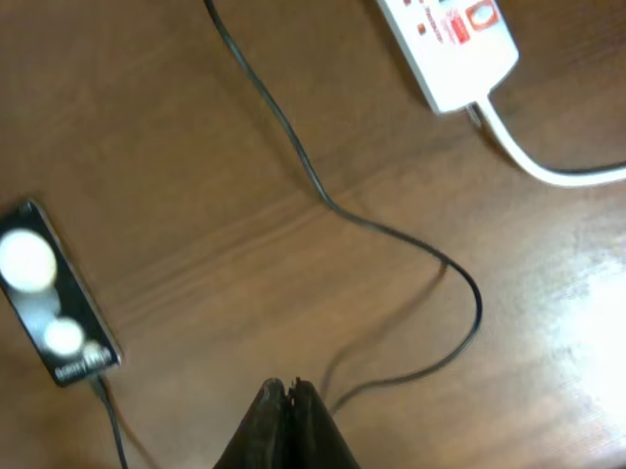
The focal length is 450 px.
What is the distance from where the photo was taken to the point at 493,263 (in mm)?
367

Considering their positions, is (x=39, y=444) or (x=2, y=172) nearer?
(x=2, y=172)

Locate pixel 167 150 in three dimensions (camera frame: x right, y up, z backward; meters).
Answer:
(-0.121, 0.070, -0.366)

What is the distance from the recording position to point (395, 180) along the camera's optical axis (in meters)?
0.360

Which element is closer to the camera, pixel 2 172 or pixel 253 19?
pixel 253 19

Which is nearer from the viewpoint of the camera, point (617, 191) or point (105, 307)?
point (617, 191)

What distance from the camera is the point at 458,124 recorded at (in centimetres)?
35.0

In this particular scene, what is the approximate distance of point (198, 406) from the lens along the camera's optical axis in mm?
402

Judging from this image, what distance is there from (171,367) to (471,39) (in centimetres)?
35.9

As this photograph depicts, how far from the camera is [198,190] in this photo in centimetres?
37.0

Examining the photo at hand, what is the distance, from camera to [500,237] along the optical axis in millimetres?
363

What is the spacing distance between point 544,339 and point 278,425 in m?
0.365

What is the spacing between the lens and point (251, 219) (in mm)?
371

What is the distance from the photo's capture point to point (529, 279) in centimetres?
36.8

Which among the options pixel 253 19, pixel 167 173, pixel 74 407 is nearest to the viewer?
pixel 253 19

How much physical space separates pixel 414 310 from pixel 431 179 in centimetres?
10.9

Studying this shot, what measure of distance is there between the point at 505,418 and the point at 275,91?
33.7cm

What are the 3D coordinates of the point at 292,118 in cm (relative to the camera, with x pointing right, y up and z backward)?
(-1.7, 9.2, -35.7)

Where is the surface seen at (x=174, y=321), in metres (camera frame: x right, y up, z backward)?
(-0.123, -0.077, -0.389)

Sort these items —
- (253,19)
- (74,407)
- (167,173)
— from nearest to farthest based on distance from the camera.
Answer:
(253,19) → (167,173) → (74,407)

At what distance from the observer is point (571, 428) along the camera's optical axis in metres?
0.387

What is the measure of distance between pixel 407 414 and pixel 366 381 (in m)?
0.047
